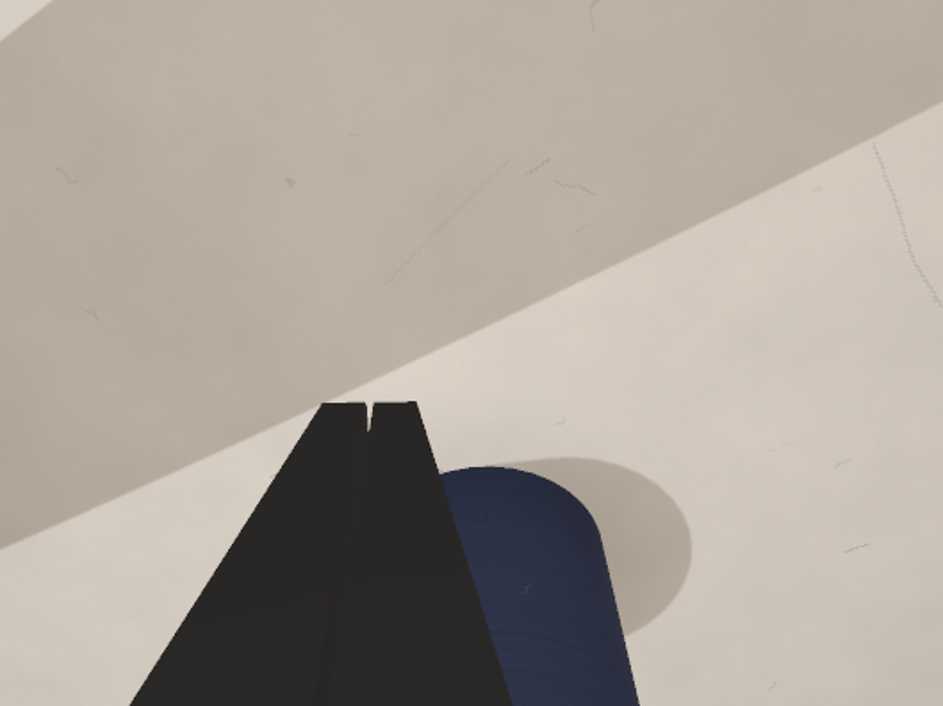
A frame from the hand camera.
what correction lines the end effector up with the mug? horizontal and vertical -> Right: 3.9 cm / down: 11.6 cm
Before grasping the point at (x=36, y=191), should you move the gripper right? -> No
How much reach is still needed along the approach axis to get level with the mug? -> 7.4 cm
